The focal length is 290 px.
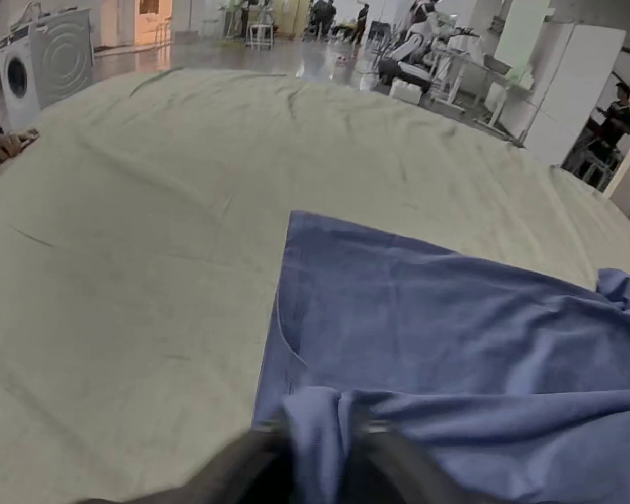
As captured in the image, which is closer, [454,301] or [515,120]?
[454,301]

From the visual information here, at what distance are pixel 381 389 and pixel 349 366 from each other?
2.6 centimetres

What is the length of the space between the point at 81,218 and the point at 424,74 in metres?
3.929

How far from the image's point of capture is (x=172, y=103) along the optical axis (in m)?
0.495

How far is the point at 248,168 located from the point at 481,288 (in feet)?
0.953

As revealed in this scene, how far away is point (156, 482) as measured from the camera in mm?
109

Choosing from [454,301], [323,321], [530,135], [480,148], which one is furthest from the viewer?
[530,135]

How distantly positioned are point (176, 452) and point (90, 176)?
0.339 metres

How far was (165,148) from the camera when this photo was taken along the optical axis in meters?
0.354

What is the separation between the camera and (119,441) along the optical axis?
0.390ft

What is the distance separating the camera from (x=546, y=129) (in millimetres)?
2285

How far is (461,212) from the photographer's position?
0.361 metres

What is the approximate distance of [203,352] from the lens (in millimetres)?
172

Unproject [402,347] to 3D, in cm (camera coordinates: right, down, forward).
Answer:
(6.3, 6.8, 19.6)

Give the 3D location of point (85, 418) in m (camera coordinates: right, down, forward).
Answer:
(-0.141, 0.097, 0.121)

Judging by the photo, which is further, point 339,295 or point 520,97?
point 520,97

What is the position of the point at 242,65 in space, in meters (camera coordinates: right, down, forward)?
(-0.915, -2.374, 3.185)

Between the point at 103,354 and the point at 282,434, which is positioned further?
the point at 103,354

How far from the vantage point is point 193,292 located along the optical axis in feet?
0.667

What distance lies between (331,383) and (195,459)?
0.094 metres

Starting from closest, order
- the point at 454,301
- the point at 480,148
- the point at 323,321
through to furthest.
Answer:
the point at 323,321 → the point at 454,301 → the point at 480,148

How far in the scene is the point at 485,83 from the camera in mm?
3817
